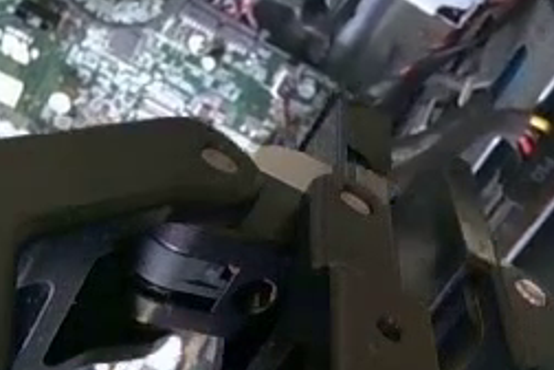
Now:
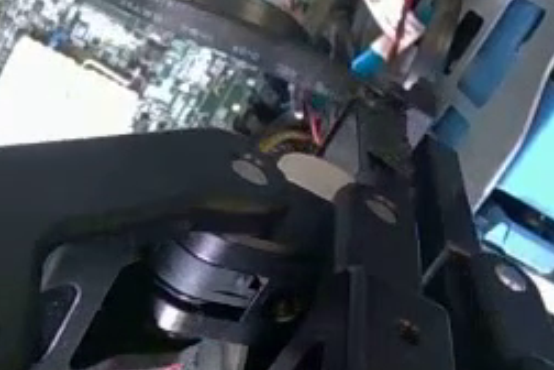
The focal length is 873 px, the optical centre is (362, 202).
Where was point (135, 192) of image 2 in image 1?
on the gripper
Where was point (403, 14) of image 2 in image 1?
hidden
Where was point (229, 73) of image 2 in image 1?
hidden
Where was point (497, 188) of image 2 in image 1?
hidden
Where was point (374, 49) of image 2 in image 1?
hidden
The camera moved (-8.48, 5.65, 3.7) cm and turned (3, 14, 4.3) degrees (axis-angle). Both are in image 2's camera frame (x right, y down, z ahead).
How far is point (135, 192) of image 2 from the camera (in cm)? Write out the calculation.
Match in image 1: it moves with the camera, so can't triangulate
Depth ≈ 9.5 cm
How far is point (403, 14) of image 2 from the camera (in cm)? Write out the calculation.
Match in image 1: hidden, so can't triangulate
Depth ≈ 25.2 cm
